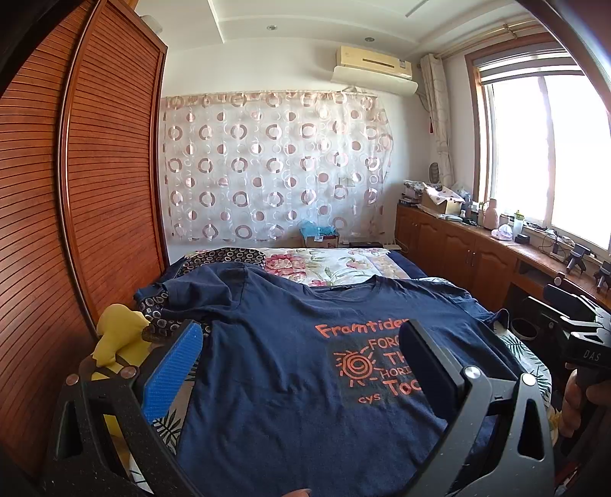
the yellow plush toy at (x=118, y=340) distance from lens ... 0.41 m
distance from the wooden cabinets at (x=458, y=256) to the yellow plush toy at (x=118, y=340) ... 1.93 m
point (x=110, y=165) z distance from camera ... 0.66 m
